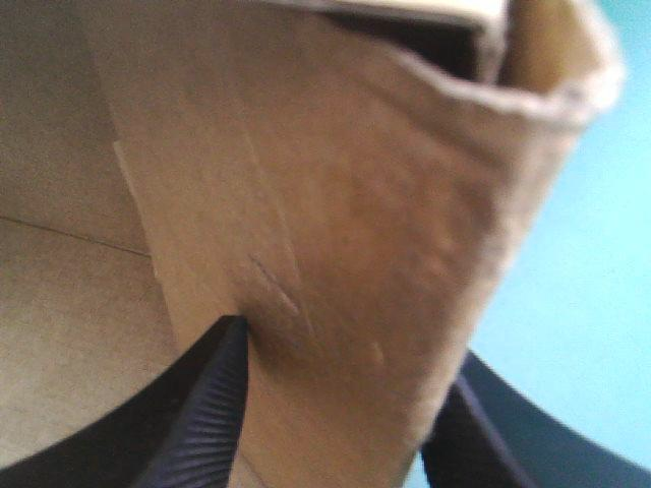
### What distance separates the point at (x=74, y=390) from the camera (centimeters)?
21.9 cm

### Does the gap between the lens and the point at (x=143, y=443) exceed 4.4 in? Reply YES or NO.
NO

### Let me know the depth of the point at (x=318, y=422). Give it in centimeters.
12.1 cm

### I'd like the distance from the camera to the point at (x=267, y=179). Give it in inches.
3.7 in

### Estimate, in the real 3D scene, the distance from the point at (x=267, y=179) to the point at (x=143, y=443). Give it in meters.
0.048 m

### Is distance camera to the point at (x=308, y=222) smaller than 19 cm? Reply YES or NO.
YES

